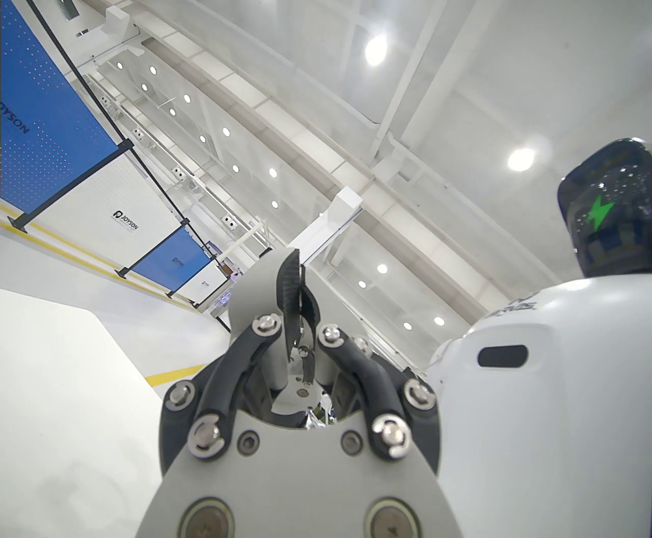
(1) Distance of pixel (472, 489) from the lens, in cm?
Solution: 18.9 cm
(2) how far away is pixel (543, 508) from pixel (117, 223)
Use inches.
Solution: 133.0 in
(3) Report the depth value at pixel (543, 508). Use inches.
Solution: 5.4 in
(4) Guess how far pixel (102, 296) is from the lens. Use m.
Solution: 2.218 m
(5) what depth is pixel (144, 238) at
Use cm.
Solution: 304.0 cm
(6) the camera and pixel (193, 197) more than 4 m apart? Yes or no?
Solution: yes
